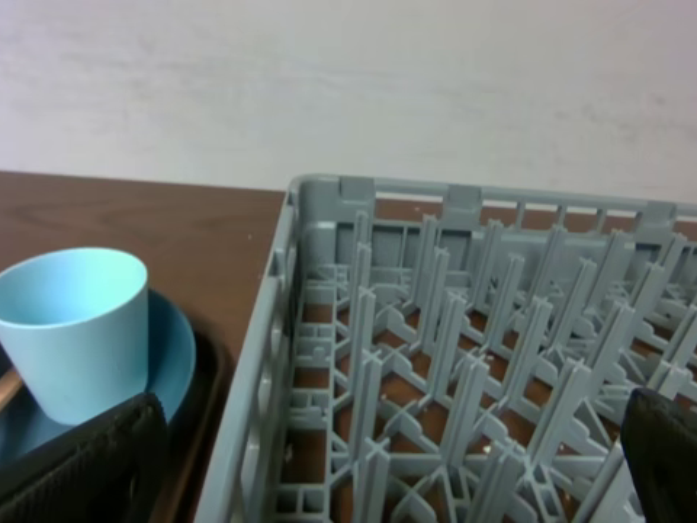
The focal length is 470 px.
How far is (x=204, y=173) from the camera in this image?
605mm

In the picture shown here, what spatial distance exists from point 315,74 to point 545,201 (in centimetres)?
29.9

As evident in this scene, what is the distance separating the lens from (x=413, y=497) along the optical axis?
0.790 ft

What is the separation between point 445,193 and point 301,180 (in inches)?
4.81

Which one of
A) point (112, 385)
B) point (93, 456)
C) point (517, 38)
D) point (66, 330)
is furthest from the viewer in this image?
point (517, 38)

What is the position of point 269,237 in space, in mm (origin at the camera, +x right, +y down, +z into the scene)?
(-83, -25, 507)

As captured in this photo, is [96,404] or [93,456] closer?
[93,456]

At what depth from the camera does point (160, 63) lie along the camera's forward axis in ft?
1.766

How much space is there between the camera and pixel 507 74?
0.545 m

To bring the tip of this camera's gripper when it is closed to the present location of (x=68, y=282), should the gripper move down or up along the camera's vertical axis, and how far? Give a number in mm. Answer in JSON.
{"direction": "up", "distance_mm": 22}

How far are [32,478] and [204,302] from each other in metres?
0.347

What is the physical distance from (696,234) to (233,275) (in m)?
0.447

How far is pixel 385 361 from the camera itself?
1.074ft

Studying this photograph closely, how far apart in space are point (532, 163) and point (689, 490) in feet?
1.915

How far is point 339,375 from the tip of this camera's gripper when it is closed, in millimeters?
231

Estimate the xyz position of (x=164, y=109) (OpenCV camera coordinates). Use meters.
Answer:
(-0.213, -0.178, 0.564)

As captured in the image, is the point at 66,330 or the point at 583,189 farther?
the point at 583,189

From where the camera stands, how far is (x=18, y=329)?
23.1cm

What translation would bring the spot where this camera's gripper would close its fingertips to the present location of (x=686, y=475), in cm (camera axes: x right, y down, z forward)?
(4.9, 0.1, -2.2)

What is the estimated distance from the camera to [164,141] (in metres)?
0.584

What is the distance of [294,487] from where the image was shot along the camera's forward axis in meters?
0.249

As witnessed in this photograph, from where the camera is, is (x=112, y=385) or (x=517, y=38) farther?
(x=517, y=38)

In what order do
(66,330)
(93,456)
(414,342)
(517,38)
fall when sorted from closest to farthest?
(93,456), (66,330), (414,342), (517,38)

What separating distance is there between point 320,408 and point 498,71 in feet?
1.467

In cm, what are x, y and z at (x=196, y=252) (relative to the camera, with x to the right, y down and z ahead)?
(-14.7, -0.9, 47.1)

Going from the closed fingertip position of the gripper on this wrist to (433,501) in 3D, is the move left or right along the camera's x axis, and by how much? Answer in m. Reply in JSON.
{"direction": "right", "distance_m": 0.039}

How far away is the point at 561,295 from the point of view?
0.409m
